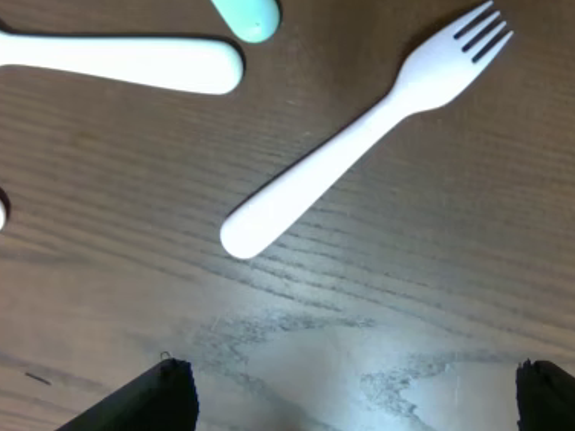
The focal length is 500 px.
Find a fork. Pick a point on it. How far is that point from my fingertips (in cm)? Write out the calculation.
Where the fingertips would meet: pixel (346, 387), depth ≈ 9.5 cm
Fork: pixel (450, 58), depth ≈ 20.7 cm
Ahead = object depth − fingertip depth = 20.7 − 9.5 = 11.2 cm
Right of the fingertips ≈ 4.2 cm
Down from the fingertips ≈ -9.8 cm
Straight-line distance = √(ahead² + right² + down²) = √(11.2² + 4.2² + (-9.8)²) = 15.5 cm
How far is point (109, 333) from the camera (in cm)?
25.0
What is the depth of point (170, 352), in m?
0.251
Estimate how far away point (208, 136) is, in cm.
22.5
